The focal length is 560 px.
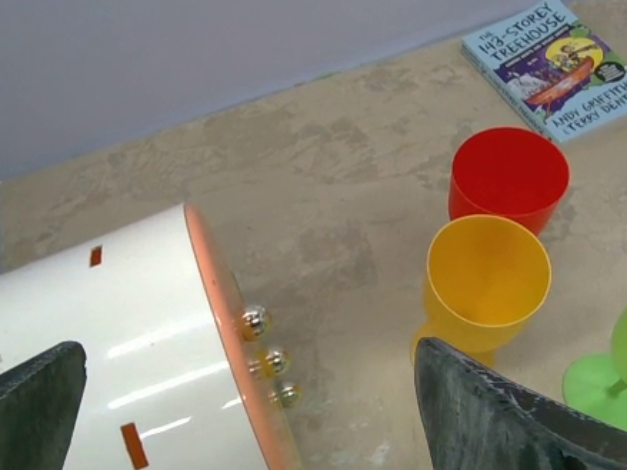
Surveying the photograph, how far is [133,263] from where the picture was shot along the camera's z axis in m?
0.300

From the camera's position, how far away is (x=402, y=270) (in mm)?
569

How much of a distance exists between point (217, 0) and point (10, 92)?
0.250m

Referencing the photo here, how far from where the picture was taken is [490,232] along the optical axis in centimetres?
40.7

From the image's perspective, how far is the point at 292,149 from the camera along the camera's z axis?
0.665 meters

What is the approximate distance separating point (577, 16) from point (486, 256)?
494 millimetres

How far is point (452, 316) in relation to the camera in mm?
368

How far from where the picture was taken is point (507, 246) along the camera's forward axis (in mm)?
409

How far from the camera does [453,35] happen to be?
0.754 meters

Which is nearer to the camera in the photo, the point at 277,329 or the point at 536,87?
the point at 277,329

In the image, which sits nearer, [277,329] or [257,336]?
[257,336]

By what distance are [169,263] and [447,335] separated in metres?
0.209

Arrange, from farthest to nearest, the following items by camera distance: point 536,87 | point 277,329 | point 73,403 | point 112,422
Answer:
point 536,87 → point 277,329 → point 112,422 → point 73,403

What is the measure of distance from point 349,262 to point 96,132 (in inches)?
14.12

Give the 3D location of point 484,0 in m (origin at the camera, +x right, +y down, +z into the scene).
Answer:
(0.222, -0.304, 0.747)

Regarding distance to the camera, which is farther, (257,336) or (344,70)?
(344,70)

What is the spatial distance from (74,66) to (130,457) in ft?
1.609

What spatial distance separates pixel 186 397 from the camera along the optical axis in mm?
259

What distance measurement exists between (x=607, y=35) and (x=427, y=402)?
2.445 feet

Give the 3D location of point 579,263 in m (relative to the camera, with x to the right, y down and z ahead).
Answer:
(0.261, 0.029, 0.560)

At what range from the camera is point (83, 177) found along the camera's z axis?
665 mm

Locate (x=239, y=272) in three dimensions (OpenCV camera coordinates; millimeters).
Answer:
(-78, 39, 580)

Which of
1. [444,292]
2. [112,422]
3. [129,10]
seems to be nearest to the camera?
[112,422]
